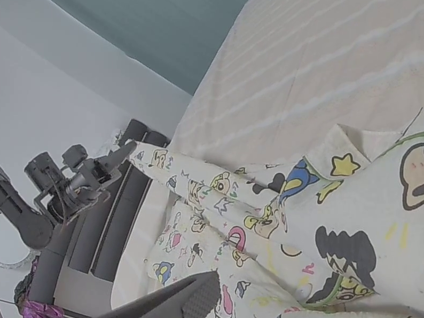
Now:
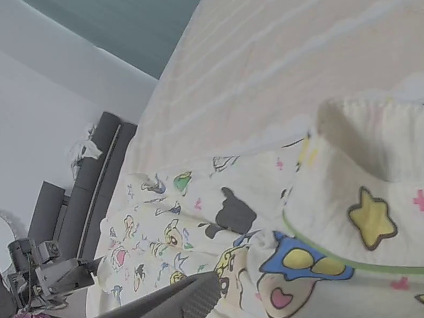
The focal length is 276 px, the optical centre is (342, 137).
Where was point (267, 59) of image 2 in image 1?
[307, 96]
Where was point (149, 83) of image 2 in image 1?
[183, 98]
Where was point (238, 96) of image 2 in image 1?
[283, 123]
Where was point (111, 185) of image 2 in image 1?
[135, 190]
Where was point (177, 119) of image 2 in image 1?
[220, 136]
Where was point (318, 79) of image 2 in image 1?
[348, 118]
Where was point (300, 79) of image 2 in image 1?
[335, 116]
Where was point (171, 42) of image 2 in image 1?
[201, 59]
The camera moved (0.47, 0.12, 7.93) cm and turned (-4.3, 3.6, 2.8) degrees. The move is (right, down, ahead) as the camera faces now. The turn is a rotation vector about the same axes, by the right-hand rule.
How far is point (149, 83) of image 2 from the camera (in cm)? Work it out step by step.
In image 1: (183, 98)
Lens distortion: too large to triangulate
Depth by eye ≈ 195.9 cm
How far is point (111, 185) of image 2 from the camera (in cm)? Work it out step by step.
In image 1: (135, 190)
Lens distortion: too large to triangulate
Depth by eye ≈ 158.1 cm
